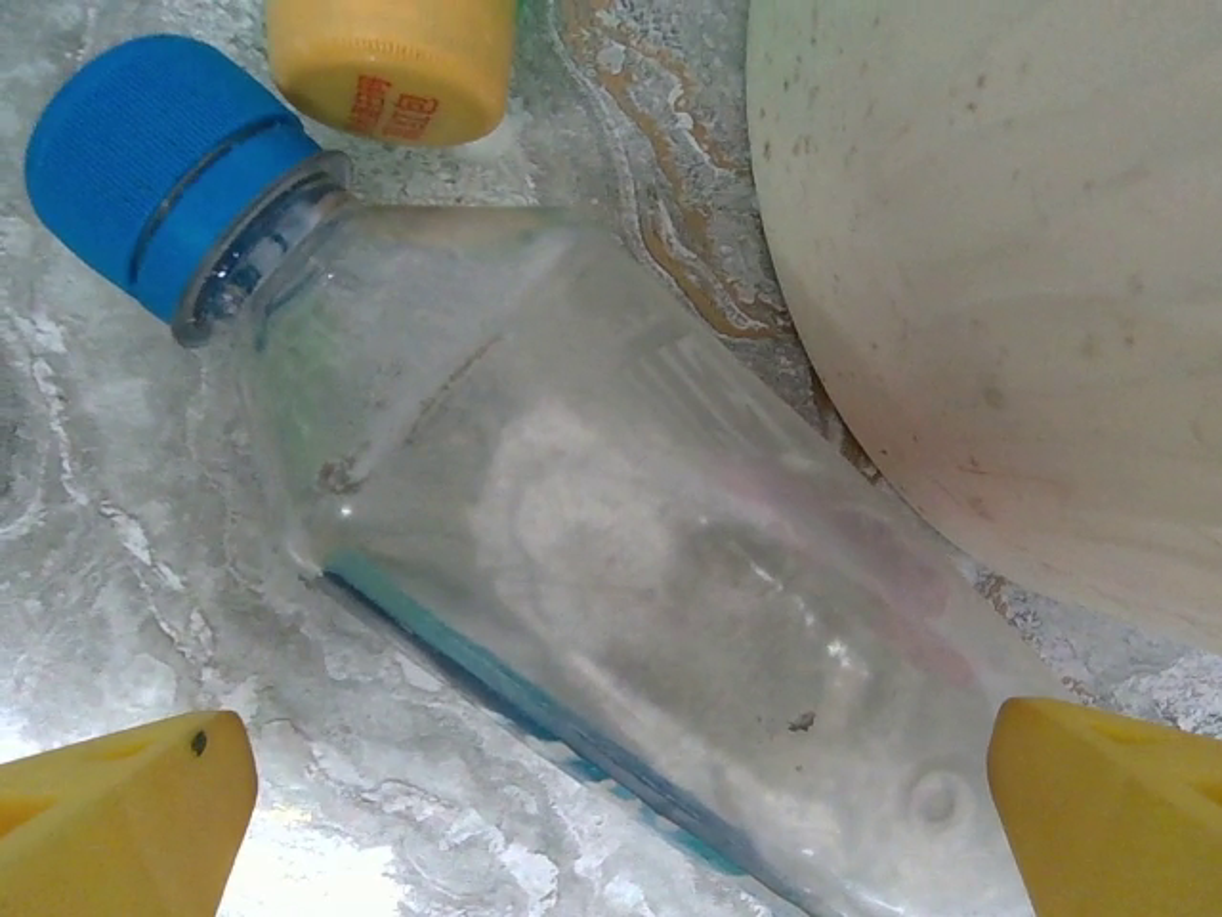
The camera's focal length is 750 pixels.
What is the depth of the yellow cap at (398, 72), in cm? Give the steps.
True size ≈ 2.9 cm
Edges: (273, 72), (508, 72)
Size in the image = 508 - 273 = 235 px
Depth = focal length · true size / size in the image = 750 · 2.9 / 235 = 9.3 cm
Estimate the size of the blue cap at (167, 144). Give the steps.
True size ≈ 2.9 cm
Edges: (75, 251), (237, 65)
Size in the image = √((237 - 75)² + (251 - 65)²) = 247 px
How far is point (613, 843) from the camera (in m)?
0.141
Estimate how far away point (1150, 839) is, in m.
0.067
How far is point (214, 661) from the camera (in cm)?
12.1
